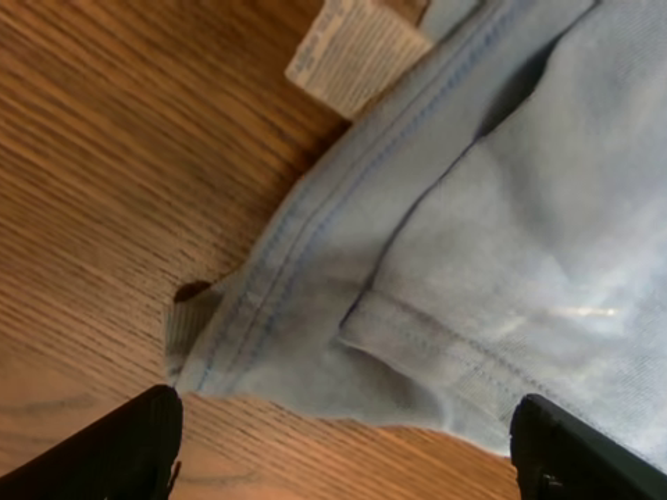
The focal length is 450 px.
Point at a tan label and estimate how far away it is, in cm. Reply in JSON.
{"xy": [363, 46], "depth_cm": 11.1}
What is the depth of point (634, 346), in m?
0.141
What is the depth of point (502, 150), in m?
0.120
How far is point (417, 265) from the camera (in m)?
0.131
